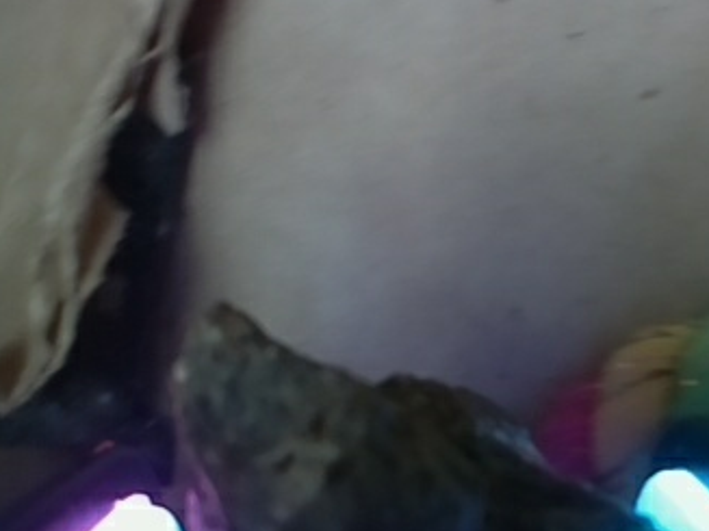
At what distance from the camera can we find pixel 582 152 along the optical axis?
0.084 m

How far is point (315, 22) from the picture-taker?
0.087 meters

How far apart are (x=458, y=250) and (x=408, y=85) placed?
0.070 ft

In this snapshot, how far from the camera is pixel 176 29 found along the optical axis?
80 mm

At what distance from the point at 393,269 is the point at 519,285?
0.016 m

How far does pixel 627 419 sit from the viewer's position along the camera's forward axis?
83 mm

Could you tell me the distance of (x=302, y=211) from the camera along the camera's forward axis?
93mm

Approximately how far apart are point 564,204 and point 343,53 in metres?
0.033

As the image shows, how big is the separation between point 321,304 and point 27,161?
43mm

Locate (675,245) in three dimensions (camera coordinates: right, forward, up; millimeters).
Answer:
(39, 85, 2)

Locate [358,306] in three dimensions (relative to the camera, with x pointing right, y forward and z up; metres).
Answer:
(0.001, 0.095, -0.005)

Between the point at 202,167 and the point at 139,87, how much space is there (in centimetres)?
1.8

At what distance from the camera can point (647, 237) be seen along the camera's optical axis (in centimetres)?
8.5

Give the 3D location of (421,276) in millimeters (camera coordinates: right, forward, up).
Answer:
(9, 92, -1)

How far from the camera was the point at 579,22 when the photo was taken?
81 mm

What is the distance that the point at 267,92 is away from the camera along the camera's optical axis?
0.090 meters

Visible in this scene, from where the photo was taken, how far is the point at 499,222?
3.47 inches
